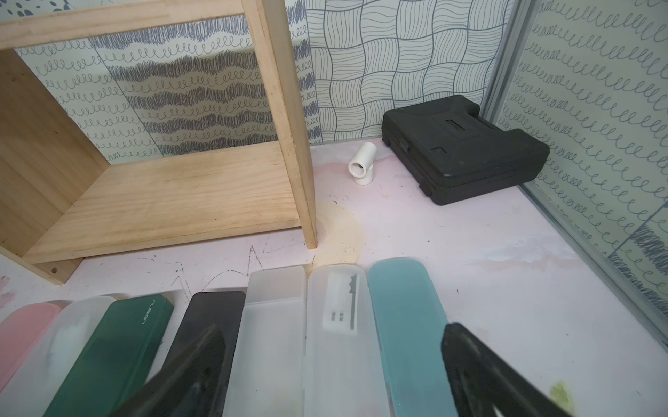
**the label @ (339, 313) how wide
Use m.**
0.037 m

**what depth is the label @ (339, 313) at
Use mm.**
266 mm

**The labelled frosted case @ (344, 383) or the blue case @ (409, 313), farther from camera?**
the blue case

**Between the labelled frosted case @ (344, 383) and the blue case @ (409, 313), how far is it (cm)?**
9.5 cm

